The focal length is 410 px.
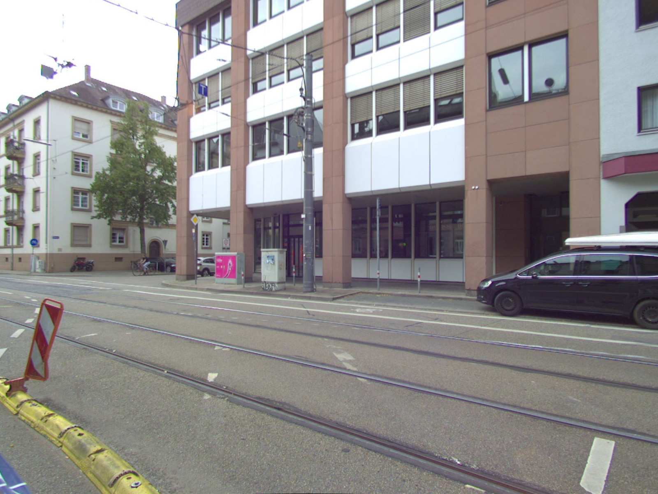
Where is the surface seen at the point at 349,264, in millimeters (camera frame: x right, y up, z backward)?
(834, -726, -17183)

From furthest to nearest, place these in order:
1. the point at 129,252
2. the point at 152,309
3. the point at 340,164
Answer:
the point at 129,252 > the point at 340,164 > the point at 152,309

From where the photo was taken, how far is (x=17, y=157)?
123 ft

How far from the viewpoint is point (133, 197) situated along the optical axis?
3303 cm

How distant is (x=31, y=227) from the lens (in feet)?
121

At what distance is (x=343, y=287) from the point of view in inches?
664

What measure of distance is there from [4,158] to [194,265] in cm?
3383

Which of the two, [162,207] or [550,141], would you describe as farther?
[162,207]

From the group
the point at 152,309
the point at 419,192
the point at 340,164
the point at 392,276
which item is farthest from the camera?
the point at 392,276

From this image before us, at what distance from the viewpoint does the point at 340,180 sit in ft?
55.6

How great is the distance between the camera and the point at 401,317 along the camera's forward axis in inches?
402

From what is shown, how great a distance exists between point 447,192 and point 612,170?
5.54 metres

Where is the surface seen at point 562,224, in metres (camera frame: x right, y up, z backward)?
(9.24, 0.85, -16.74)

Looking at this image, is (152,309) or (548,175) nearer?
(152,309)

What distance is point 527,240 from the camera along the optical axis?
16899mm

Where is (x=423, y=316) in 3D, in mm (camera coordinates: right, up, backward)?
(2397, -1716, -10547)

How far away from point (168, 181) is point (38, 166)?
13.0m

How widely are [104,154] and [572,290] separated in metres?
40.5

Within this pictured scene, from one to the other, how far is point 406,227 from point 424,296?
759 cm

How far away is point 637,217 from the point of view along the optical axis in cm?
1457

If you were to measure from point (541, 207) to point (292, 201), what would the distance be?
11.8 meters

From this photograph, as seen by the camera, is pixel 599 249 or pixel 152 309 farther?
pixel 152 309

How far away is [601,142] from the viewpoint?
38.8ft
